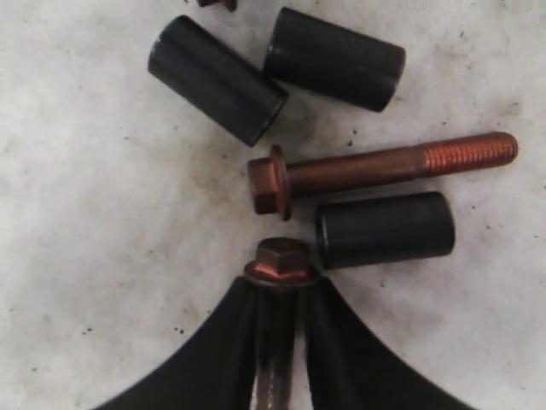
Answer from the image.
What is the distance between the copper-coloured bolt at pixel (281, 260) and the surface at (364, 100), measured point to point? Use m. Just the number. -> 0.047
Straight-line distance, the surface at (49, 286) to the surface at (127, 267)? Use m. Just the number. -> 0.022
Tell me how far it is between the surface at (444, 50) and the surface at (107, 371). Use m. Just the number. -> 0.133
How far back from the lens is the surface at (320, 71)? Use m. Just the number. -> 0.106
